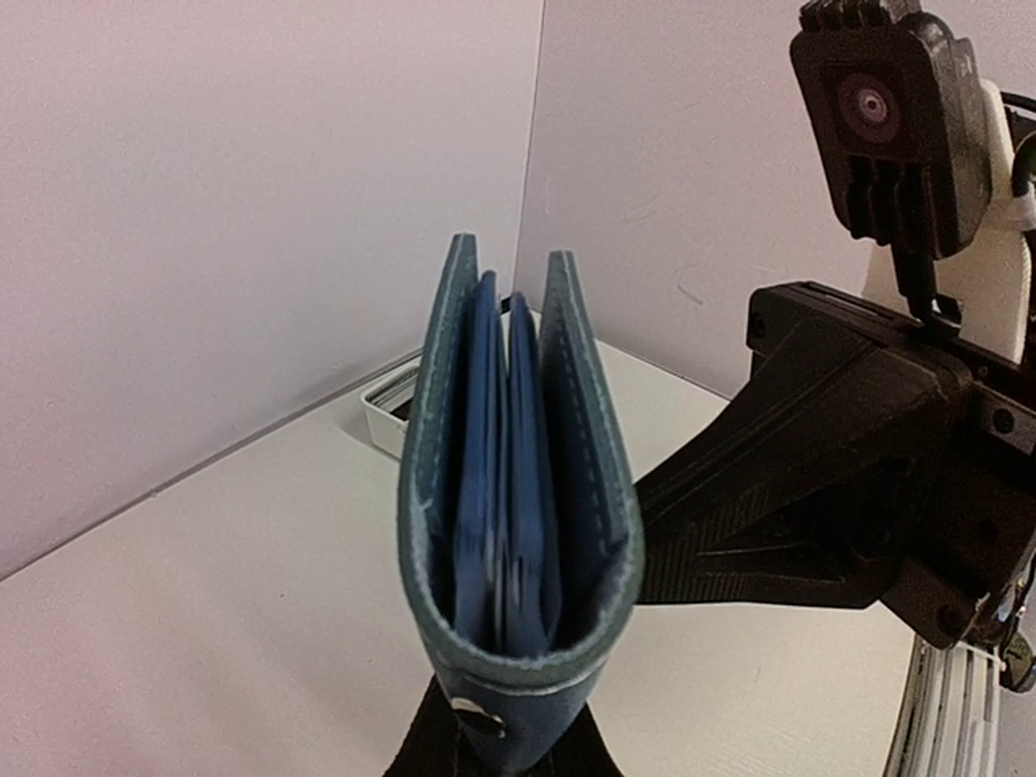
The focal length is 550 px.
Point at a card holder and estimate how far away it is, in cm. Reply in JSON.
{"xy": [520, 590], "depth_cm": 5.6}
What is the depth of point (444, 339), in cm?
7.6
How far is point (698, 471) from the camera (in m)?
0.11
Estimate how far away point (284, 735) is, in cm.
32.3
